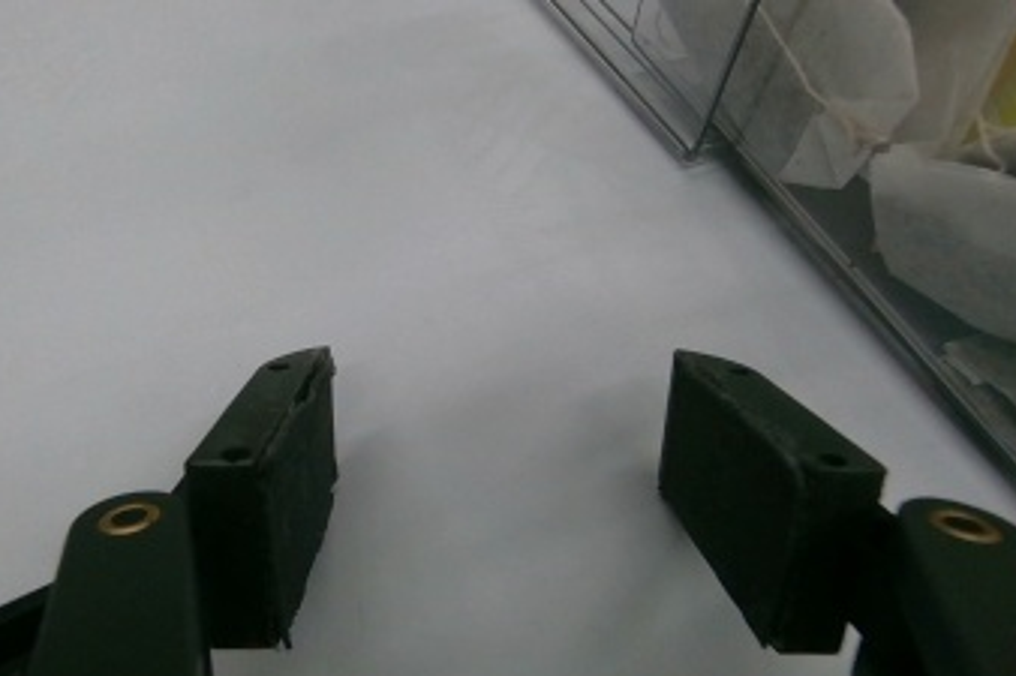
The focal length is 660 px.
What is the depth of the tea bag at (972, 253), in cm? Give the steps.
Actual span ~ 2.3 cm
Endpoints: (958, 314), (992, 173)
Span in the image = sqrt((992 - 958)**2 + (314 - 173)**2) = 145 px
Depth = focal length * actual span / span in the image = 660 * 2.3 / 145 = 10.5 cm
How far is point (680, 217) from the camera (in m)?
0.140
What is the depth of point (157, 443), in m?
0.116
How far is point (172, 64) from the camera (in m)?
0.170
